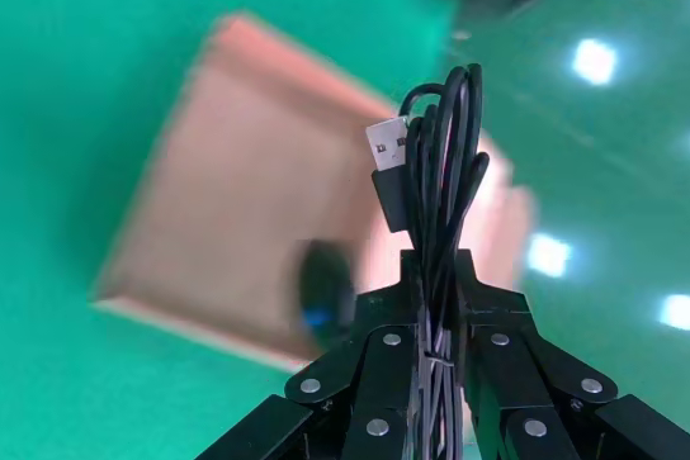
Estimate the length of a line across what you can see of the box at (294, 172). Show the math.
Physical size ≈ 24.3 cm
Edges: (219, 345), (338, 72)
Size in pixels = sqrt((338 - 219)^2 + (345 - 72)^2) = 298 px
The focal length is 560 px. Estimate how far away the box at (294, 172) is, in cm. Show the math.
Depth = focal length * physical size / size in pixels = 560 * 24.3 / 298 = 45.7 cm
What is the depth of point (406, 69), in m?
0.532
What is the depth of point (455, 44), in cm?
56.4
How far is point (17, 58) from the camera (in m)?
0.366
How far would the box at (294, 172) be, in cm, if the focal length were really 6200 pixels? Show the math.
Depth = focal length * physical size / size in pixels = 6200 * 24.3 / 298 = 505.6 cm
